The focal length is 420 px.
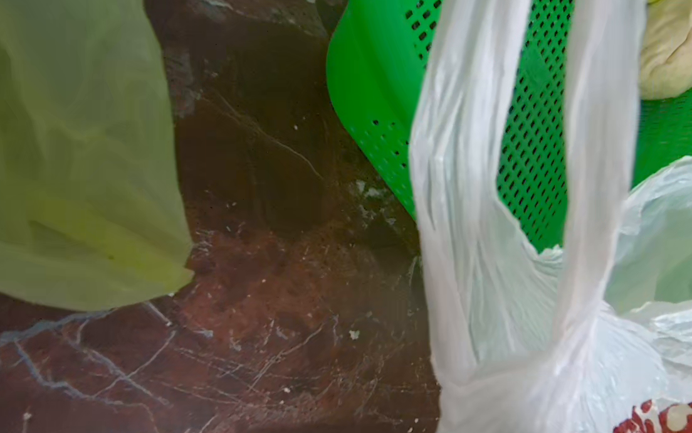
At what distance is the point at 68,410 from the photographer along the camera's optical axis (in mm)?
162

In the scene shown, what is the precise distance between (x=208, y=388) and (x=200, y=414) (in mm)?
10

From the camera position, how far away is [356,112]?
196 millimetres

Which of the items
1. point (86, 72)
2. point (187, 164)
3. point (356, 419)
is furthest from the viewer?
point (356, 419)

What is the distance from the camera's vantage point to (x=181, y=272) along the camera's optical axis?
0.14m

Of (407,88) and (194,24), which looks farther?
(194,24)

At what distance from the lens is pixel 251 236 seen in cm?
19.8

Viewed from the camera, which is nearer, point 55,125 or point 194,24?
point 55,125

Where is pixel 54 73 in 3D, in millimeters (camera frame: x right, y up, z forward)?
(-61, 28, 102)

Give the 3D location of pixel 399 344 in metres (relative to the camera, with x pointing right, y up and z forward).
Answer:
(0.031, -0.068, 0.231)

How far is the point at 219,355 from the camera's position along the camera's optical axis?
0.612 feet

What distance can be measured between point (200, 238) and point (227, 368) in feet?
0.17

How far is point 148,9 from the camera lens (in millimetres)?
187

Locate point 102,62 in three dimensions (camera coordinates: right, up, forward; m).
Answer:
(-0.055, 0.033, 0.109)

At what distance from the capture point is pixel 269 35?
0.21m

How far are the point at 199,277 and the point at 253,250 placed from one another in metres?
0.03

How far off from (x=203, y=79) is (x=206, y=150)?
28 millimetres

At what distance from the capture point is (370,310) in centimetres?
22.4

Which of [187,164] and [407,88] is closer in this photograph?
[407,88]

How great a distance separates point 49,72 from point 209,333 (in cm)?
11.3

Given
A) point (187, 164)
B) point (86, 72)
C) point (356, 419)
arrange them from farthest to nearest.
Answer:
point (356, 419), point (187, 164), point (86, 72)

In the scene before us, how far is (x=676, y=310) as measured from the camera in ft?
0.46

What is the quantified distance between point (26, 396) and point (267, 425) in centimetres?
8.8
